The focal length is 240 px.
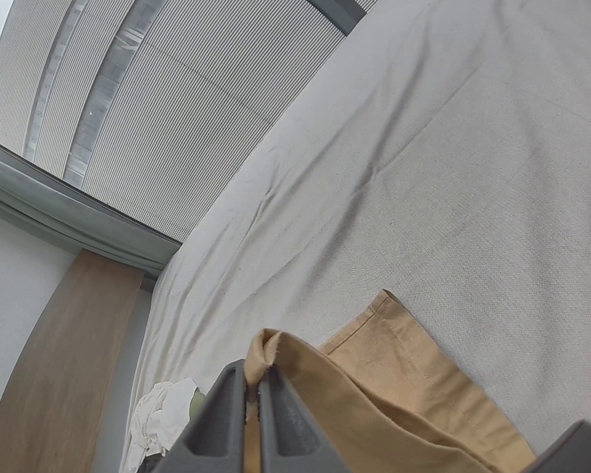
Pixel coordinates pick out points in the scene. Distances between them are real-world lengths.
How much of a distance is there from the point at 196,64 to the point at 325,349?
1.069 metres

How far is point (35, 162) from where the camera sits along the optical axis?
2.527 feet

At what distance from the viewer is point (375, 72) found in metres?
0.458

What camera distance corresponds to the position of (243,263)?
50.5 centimetres

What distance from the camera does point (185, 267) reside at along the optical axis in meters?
0.877

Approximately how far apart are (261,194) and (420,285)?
48.0cm

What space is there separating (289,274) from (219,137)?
84.6cm

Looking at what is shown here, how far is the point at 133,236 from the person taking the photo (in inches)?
41.28

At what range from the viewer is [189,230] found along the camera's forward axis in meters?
1.196

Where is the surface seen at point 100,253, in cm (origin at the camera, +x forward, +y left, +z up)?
(101.4, 103.4, -9.1)

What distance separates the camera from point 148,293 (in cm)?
115.9

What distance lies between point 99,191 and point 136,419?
109.7 cm

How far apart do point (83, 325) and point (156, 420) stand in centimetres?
73.8

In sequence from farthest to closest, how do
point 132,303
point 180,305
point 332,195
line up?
1. point 132,303
2. point 180,305
3. point 332,195

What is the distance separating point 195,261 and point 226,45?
86.7 centimetres

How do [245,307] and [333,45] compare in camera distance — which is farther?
[333,45]

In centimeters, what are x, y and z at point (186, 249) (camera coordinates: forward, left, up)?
(98.7, 47.9, -6.0)

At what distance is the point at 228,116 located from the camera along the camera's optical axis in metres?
0.938

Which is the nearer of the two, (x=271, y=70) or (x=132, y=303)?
(x=271, y=70)

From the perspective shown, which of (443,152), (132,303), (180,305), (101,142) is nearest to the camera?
(443,152)

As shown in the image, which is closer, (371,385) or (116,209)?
(371,385)

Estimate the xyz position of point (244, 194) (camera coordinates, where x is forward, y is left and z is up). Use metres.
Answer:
(0.737, 0.160, 0.132)

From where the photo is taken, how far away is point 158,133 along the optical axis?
2.967 feet
